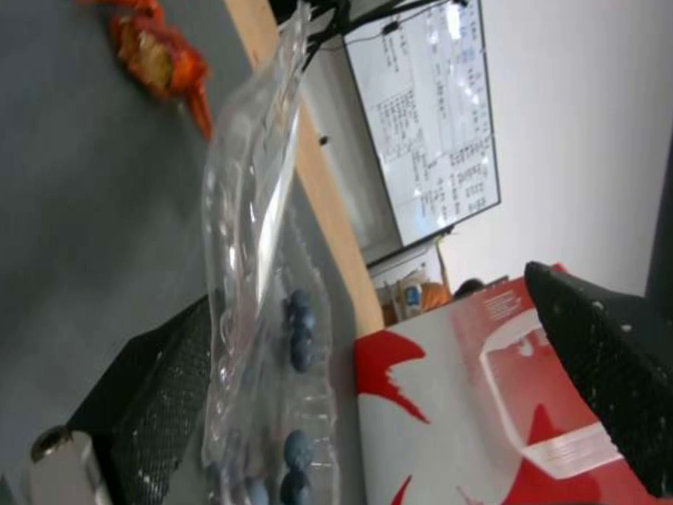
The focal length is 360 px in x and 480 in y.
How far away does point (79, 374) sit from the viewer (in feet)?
0.403

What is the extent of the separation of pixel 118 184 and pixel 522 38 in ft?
9.308

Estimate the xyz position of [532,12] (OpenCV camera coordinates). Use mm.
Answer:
(1292, -1182, 2343)

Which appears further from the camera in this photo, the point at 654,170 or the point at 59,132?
the point at 654,170

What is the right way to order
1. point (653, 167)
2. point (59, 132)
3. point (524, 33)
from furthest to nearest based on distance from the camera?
point (653, 167) → point (524, 33) → point (59, 132)

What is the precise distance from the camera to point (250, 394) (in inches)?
8.63

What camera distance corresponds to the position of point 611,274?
3368 millimetres

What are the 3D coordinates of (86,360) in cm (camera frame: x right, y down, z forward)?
(-8.7, 2.8, 12.6)

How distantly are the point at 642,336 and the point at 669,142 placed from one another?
3734 millimetres

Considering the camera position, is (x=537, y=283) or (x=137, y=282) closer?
(x=537, y=283)

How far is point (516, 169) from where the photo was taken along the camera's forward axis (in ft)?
9.473

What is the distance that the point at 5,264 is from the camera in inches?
4.32

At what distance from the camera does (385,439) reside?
1.346ft

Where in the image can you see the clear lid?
[247, 208]

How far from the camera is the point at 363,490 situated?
1.256 ft

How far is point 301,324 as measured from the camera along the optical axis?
0.303 meters

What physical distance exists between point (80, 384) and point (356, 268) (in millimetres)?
609

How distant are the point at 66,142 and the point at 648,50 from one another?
3394mm
